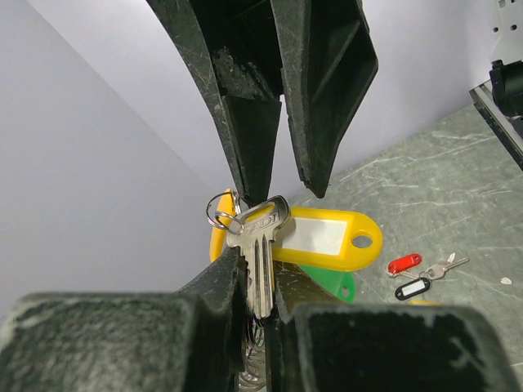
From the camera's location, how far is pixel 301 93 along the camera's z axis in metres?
0.115

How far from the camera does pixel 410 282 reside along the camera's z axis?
0.431 metres

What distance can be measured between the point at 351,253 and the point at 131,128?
0.891m

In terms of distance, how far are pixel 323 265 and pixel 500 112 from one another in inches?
25.26

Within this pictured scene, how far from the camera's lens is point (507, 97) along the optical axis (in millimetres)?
385

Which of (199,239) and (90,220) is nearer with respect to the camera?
(90,220)

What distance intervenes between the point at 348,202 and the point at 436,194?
191mm

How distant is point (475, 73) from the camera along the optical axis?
25.86 inches

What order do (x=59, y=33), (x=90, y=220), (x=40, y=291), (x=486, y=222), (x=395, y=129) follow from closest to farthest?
1. (x=486, y=222)
2. (x=40, y=291)
3. (x=90, y=220)
4. (x=395, y=129)
5. (x=59, y=33)

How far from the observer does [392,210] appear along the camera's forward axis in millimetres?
570

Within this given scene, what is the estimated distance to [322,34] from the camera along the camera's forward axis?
0.439 ft

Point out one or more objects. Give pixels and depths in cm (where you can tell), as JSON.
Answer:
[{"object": "yellow tag", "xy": [323, 238], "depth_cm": 10.2}, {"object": "thin silvery keyring", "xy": [218, 213]}, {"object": "orange-yellow band", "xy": [216, 243]}, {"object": "green tag", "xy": [335, 284]}, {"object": "silver key", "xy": [260, 245], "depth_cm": 10.5}]

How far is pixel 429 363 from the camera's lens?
30 millimetres

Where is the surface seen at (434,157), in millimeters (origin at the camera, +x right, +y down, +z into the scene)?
(327, -77, 599)

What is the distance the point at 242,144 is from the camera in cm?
14.1

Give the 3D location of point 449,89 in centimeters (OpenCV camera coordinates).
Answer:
(40.9, -23.5, 68.5)

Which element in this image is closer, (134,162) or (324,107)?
(324,107)

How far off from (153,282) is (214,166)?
377 mm
